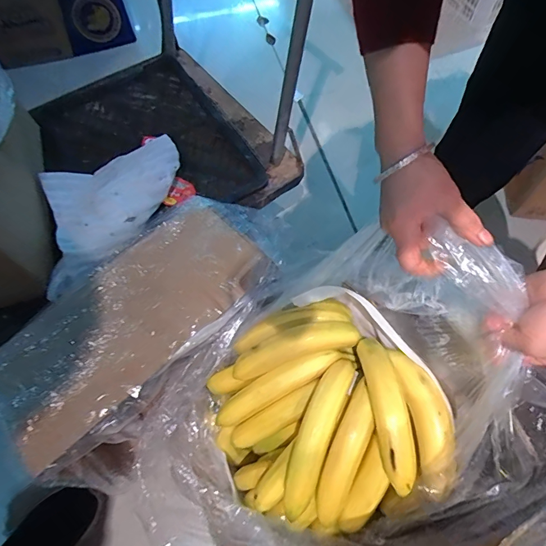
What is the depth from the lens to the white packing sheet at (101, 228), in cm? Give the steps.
Edge pixels: (166, 135), (50, 300)
Actual span across the view ≈ 38.6 cm
Apparent span = sqrt((166 - 50)^2 + (300 - 135)^2) = 202 px
Focal length ≈ 390 px
Depth = focal length * actual span / apparent span = 390 * 38.6 / 202 = 74.5 cm
